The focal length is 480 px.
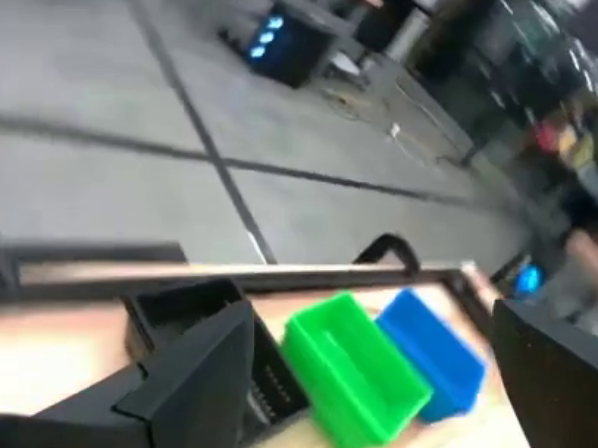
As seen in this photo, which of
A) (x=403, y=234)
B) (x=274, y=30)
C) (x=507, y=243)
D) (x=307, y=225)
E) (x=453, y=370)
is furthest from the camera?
(x=507, y=243)

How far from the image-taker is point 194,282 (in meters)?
0.458

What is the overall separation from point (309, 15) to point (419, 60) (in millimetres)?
2284

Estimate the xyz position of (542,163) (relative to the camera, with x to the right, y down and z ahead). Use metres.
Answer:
(2.396, -0.592, 4.532)

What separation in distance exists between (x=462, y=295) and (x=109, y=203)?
135.6 cm

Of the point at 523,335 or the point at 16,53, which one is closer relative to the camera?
the point at 523,335

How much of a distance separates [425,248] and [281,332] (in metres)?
2.577

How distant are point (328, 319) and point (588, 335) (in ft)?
1.634

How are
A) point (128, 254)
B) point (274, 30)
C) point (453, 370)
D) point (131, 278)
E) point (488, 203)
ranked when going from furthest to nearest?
point (488, 203) > point (274, 30) > point (128, 254) > point (453, 370) > point (131, 278)

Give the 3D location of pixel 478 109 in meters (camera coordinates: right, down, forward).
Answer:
(1.867, -1.190, 4.866)

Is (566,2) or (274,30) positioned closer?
(274,30)

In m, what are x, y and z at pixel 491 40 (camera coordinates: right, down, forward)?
(1.944, -1.851, 4.721)

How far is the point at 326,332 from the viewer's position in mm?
573

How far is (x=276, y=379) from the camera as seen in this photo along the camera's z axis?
1.422 feet

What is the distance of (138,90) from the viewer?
7.962 feet

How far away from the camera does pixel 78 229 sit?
1.606 m

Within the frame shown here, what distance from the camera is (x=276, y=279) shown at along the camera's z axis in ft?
1.965

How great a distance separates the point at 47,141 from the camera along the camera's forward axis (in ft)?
5.952

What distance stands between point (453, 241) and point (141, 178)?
2231mm

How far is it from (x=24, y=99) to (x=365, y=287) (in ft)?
5.780

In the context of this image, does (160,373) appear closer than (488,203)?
Yes

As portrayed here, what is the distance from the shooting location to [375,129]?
13.488 ft

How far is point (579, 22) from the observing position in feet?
14.094
